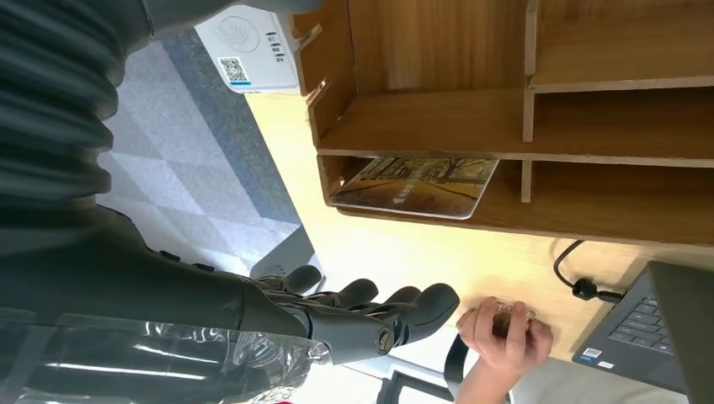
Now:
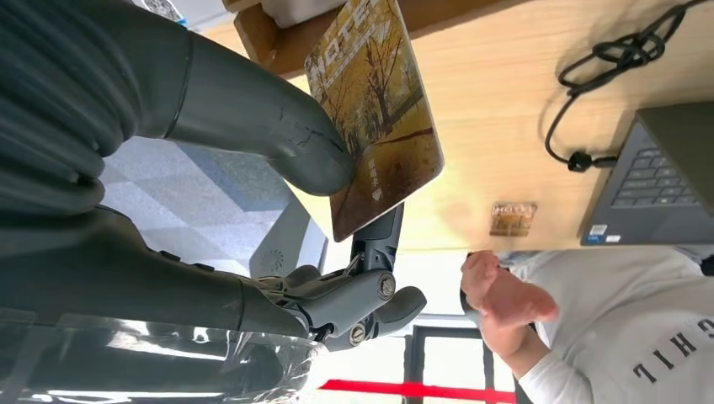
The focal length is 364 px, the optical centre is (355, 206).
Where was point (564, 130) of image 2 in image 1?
[576, 256]
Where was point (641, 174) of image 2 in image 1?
[642, 318]
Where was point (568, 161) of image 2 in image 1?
[573, 285]
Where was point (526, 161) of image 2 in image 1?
[533, 272]
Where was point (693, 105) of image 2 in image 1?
[705, 273]
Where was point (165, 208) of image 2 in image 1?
[188, 193]
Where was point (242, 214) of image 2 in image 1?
[257, 218]
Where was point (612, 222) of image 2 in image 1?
[607, 350]
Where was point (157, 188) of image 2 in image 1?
[186, 173]
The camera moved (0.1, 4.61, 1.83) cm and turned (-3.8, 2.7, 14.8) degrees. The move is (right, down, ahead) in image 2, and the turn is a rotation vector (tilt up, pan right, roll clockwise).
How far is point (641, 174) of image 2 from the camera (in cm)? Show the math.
Same point in image 1: (642, 318)
Lens distortion: small
Corrected for the turn = (642, 318) rotated by (3.8, -2.7, -14.8) degrees = (627, 218)
Shift in y = 218 - 174 = 44 px
Pixels from centre = 218 - 206 = 12 px
Depth = (focal length * move down - pixels from centre * move ahead) / shift = (364 * 4.61 - 12 * 1.83) / 44 = (1678.04 - 21.96) / 44 = 1656.08 / 44 = 37.6 cm
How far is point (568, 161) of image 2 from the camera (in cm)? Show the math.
Same point in image 1: (573, 285)
Lens distortion: small
Corrected for the turn = (573, 285) rotated by (3.8, -2.7, -14.8) degrees = (558, 205)
Shift in y = 205 - 161 = 44 px
Pixels from centre = 205 - 206 = -1 px
Depth = (focal length * move down - pixels from centre * move ahead) / shift = (364 * 4.61 - (-1) * 1.83) / 44 = (1678.04 - (-1.83)) / 44 = 1679.87 / 44 = 38.2 cm
